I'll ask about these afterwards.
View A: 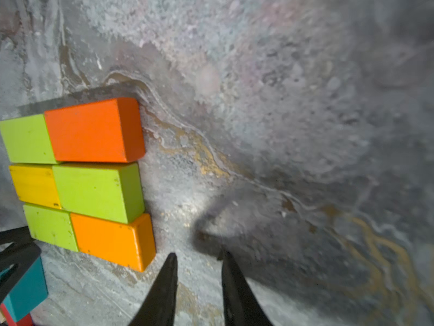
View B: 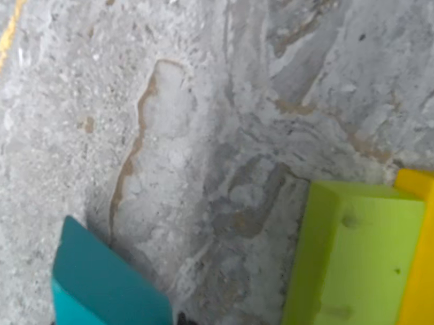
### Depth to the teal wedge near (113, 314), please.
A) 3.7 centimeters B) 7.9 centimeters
B

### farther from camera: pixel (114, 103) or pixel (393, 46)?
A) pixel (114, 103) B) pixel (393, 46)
B

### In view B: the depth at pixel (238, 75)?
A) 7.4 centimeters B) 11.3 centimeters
B

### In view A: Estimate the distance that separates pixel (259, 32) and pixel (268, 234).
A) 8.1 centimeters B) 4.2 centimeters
A

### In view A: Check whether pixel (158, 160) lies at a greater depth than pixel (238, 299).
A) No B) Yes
B

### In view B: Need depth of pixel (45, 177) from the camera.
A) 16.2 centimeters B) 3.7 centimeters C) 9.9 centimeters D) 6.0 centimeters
C

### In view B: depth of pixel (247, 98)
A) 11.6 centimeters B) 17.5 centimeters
A

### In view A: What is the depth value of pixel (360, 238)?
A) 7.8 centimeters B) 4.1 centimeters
A

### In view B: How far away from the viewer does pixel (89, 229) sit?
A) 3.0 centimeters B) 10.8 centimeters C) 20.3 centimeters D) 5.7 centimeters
B

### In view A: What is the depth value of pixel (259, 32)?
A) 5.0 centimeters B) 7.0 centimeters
B

